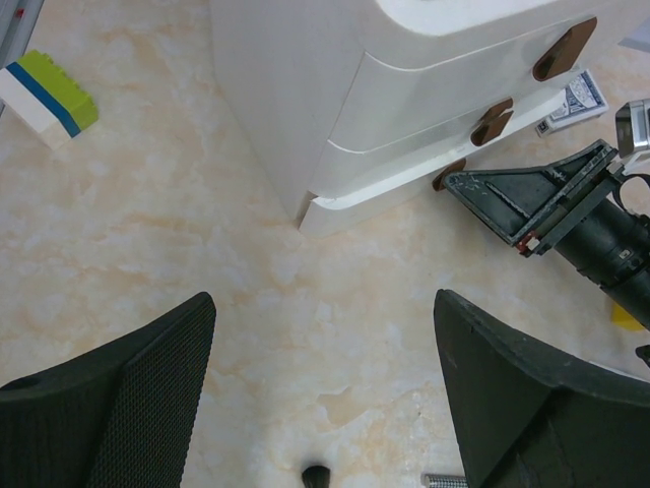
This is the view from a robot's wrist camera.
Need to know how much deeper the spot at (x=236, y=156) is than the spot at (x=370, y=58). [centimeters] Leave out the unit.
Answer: 22.2
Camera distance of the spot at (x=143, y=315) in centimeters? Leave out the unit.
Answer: 35.4
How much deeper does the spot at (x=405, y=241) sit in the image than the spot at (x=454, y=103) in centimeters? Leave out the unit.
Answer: 16.6
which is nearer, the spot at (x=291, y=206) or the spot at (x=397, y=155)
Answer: spot at (x=397, y=155)
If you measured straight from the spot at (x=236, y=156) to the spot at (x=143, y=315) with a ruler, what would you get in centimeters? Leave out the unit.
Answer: 16.2
